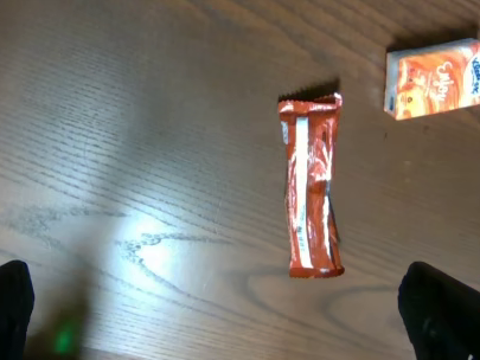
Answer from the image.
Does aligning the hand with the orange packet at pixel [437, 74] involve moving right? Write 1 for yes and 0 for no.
1
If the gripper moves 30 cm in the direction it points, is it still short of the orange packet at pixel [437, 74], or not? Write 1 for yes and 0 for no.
0
